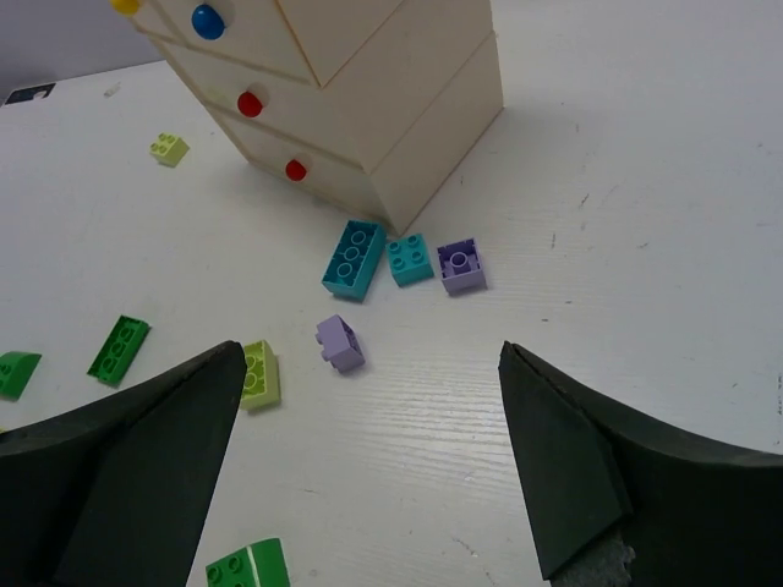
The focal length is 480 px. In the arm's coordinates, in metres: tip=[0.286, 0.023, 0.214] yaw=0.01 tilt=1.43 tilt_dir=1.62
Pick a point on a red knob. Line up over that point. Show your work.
Red knob: pixel (248, 104)
Spot straight below the gripper: (474, 475)
Error right in the picture ≈ -0.132 m
Error up in the picture ≈ 0.258 m
Picture right, in the arm's axes = (cos(yaw), sin(yaw)) = (cos(0.01), sin(0.01)) = (1.000, 0.010)
Picture up, in the arm's axes = (-sin(yaw), cos(yaw)) = (-0.010, 1.000)
Move = error right × picture right + error up × picture up = -0.132 × (1.000, 0.010) + 0.258 × (-0.010, 1.000) = (-0.135, 0.257) m
Target = tip + move = (0.286, 0.023) + (-0.135, 0.257) = (0.151, 0.280) m
Distance to move = √((-0.135)² + 0.257²) = 0.290 m
Lined up before moving (within 0.02 m)? 0.290 ≥ 0.02, so no
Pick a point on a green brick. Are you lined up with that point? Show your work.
Green brick: pixel (115, 357)
Spot straight below the gripper: (474, 475)
Error right in the picture ≈ -0.330 m
Error up in the picture ≈ 0.122 m
Picture right, in the arm's axes = (cos(yaw), sin(yaw)) = (cos(0.01), sin(0.01)) = (1.000, 0.010)
Picture up, in the arm's axes = (-sin(yaw), cos(yaw)) = (-0.010, 1.000)
Move = error right × picture right + error up × picture up = -0.330 × (1.000, 0.010) + 0.122 × (-0.010, 1.000) = (-0.331, 0.119) m
Target = tip + move = (0.286, 0.023) + (-0.331, 0.119) = (-0.045, 0.142) m
Distance to move = √((-0.331)² + 0.119²) = 0.352 m
Lined up (within 0.02 m)? 0.352 ≥ 0.02, so no
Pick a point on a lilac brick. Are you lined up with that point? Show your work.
Lilac brick: pixel (338, 341)
Spot straight below the gripper: (474, 475)
Error right in the picture ≈ -0.088 m
Error up in the picture ≈ 0.094 m
Picture right, in the arm's axes = (cos(yaw), sin(yaw)) = (cos(0.01), sin(0.01)) = (1.000, 0.010)
Picture up, in the arm's axes = (-sin(yaw), cos(yaw)) = (-0.010, 1.000)
Move = error right × picture right + error up × picture up = -0.088 × (1.000, 0.010) + 0.094 × (-0.010, 1.000) = (-0.089, 0.093) m
Target = tip + move = (0.286, 0.023) + (-0.089, 0.093) = (0.197, 0.116) m
Distance to move = √((-0.089)² + 0.093²) = 0.129 m
Lined up (within 0.02 m)? 0.129 ≥ 0.02, so no
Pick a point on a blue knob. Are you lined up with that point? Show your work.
Blue knob: pixel (208, 23)
Spot straight below the gripper: (474, 475)
Error right in the picture ≈ -0.108 m
Error up in the picture ≈ 0.228 m
Picture right, in the arm's axes = (cos(yaw), sin(yaw)) = (cos(0.01), sin(0.01)) = (1.000, 0.010)
Picture up, in the arm's axes = (-sin(yaw), cos(yaw)) = (-0.010, 1.000)
Move = error right × picture right + error up × picture up = -0.108 × (1.000, 0.010) + 0.228 × (-0.010, 1.000) = (-0.110, 0.227) m
Target = tip + move = (0.286, 0.023) + (-0.110, 0.227) = (0.176, 0.250) m
Distance to move = √((-0.110)² + 0.227²) = 0.252 m
Lined up (within 0.02 m)? 0.252 ≥ 0.02, so no
